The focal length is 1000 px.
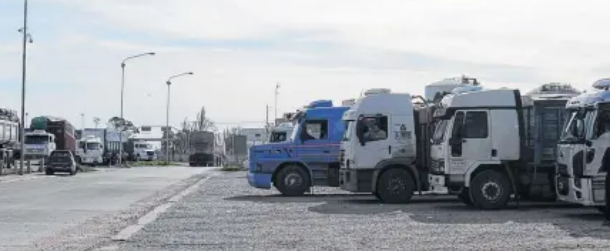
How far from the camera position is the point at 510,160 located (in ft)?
77.4

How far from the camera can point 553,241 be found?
50.6ft

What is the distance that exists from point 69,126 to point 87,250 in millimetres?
60731

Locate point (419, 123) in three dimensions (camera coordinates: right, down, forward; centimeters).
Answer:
(306, -6, 2659)

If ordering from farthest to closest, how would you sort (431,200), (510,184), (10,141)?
1. (10,141)
2. (431,200)
3. (510,184)

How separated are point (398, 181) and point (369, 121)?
1.87 meters

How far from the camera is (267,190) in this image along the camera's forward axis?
113 ft

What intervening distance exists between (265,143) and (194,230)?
42.9ft

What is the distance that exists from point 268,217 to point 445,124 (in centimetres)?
531

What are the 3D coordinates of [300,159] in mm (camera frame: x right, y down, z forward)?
(-153, 1021, 30367)

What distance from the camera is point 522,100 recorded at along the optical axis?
948 inches

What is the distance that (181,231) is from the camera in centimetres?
1815

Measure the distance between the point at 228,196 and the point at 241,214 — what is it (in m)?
8.84

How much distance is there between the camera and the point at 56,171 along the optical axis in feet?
185

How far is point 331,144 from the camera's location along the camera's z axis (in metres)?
30.1

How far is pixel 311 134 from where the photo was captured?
30.4 metres

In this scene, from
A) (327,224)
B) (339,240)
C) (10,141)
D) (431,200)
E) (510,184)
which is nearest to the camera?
(339,240)

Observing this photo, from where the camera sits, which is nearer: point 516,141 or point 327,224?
point 327,224

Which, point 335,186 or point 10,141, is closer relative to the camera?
point 335,186

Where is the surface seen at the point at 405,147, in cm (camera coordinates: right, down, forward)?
(263, 58, 2614)

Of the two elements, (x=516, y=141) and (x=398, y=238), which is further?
(x=516, y=141)

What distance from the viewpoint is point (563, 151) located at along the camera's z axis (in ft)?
70.2

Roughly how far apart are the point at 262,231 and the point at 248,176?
13.5m
